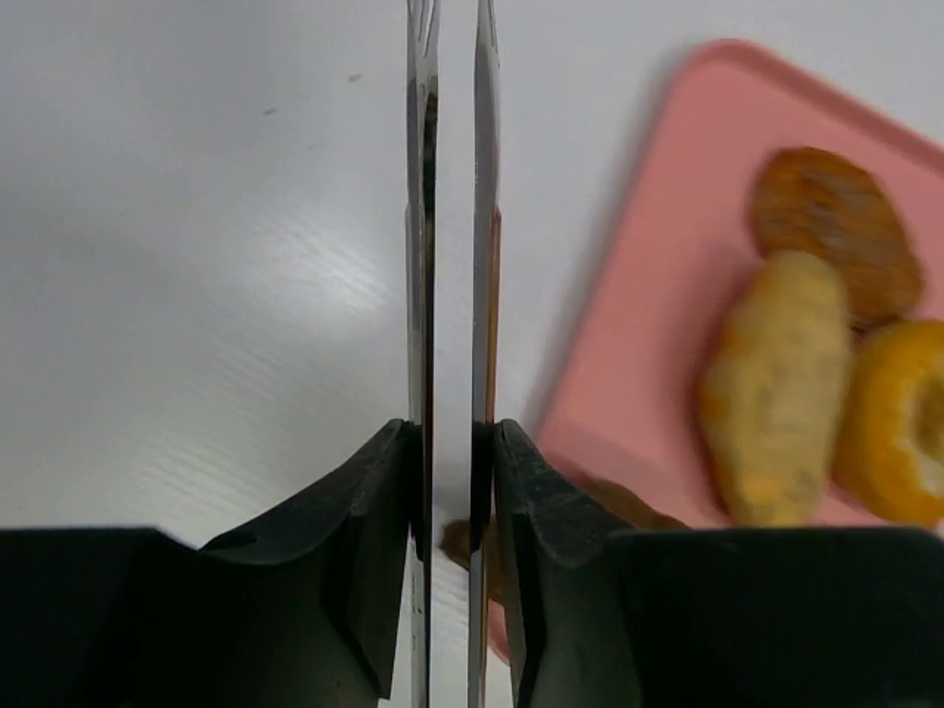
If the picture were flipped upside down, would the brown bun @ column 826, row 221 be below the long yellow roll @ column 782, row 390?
yes
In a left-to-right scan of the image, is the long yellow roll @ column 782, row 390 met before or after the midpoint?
after
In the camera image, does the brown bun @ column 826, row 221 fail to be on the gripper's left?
yes
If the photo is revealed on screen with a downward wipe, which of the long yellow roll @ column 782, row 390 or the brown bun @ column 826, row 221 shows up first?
the brown bun
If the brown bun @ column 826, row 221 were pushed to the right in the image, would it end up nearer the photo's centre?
no
